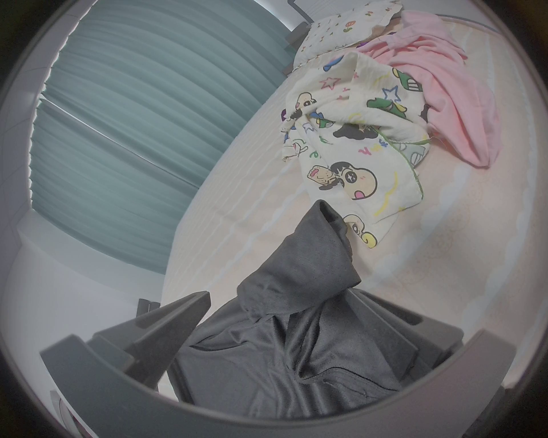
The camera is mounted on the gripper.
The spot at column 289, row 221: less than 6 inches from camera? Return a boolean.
false
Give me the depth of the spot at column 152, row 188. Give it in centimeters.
That's 122.6 centimeters.
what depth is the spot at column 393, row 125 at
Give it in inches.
3.8 inches from the camera.
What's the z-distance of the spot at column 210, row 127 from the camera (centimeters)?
Approximately 110.2 centimeters.
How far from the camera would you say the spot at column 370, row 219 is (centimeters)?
Estimated at 11.5 centimeters.
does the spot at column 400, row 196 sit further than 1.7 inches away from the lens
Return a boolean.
true
